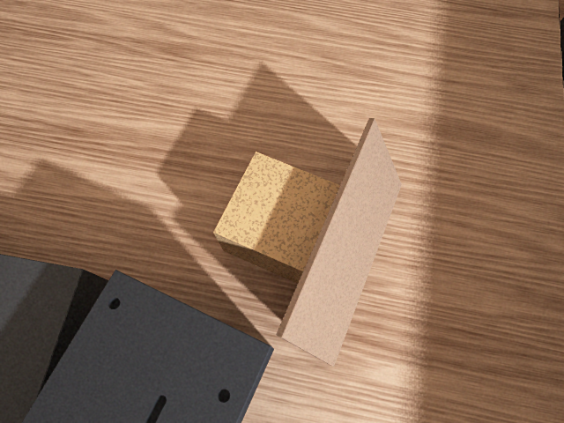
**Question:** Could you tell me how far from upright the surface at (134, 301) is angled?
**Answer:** 90°

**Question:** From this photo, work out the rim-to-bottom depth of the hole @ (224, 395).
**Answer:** 0.2 inches

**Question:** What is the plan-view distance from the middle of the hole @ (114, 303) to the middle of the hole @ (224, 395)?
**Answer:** 2.9 inches

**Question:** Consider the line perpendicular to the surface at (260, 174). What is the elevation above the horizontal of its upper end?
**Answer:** 90°

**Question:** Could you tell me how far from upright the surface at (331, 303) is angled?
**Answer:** 29°

